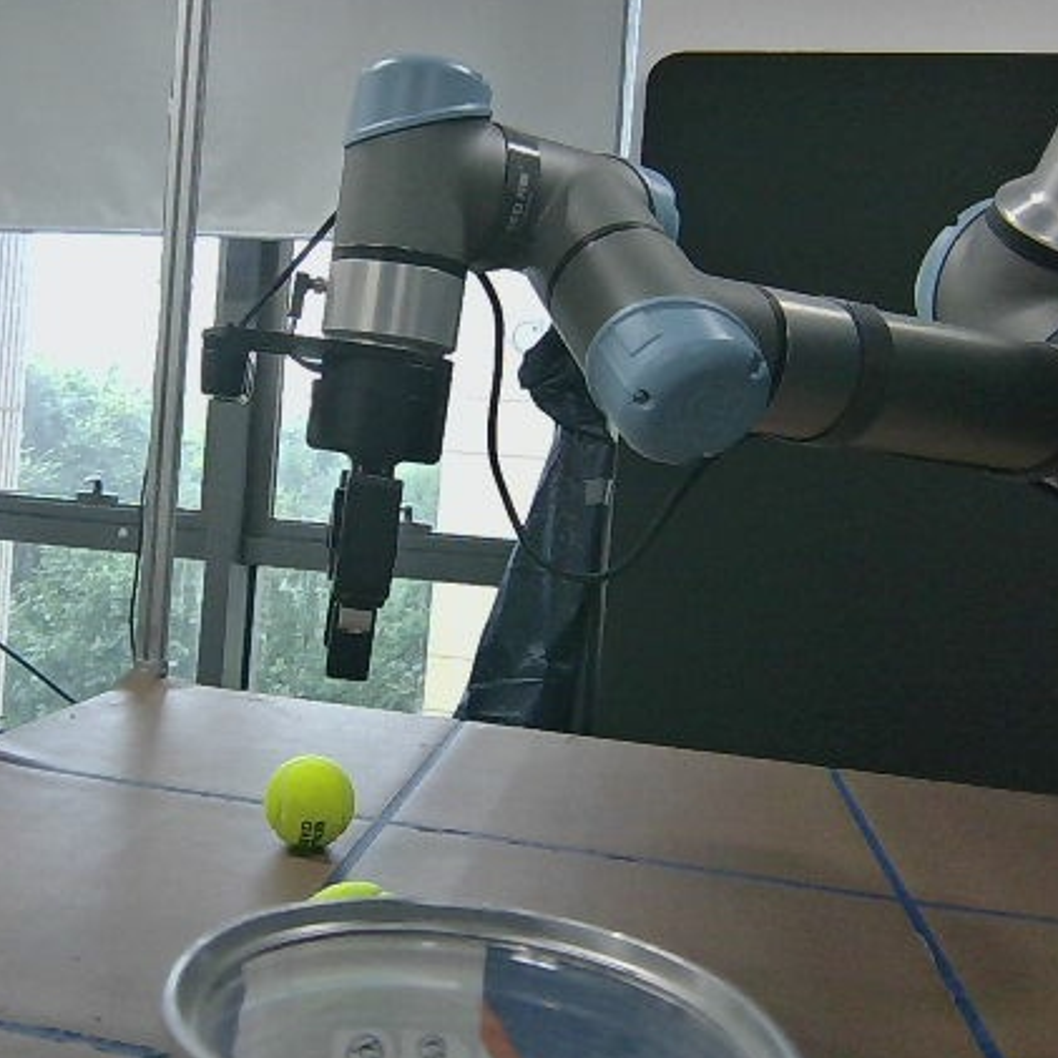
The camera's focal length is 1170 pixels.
Estimate depth: the ball seen at column 312, row 792.
1. 62 in
2. 33 in
2
